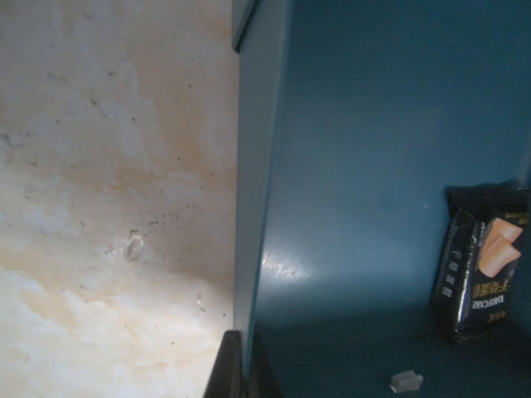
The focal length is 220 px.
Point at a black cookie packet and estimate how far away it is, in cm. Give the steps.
Location: (485, 236)
Endpoints: (469, 337), (490, 184)
Span in the image = √((490 - 469)² + (337 - 184)²) = 154 px
True span ≈ 8.5 cm
Depth = focal length × true span / span in the image = 220 × 8.5 / 154 = 12.1 cm
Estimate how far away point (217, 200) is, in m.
0.11
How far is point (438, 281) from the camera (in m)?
0.14
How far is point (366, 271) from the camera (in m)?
0.13
